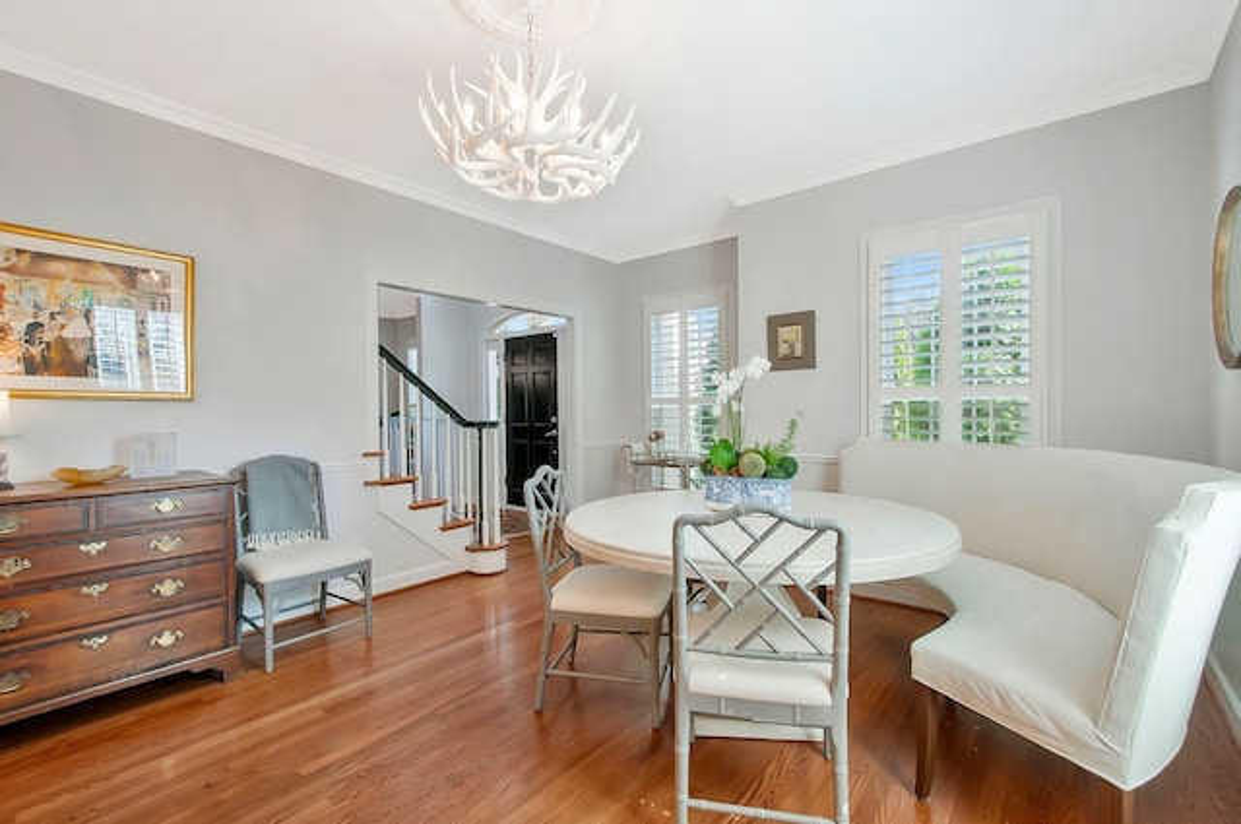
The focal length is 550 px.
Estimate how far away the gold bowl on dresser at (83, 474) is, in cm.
218.4
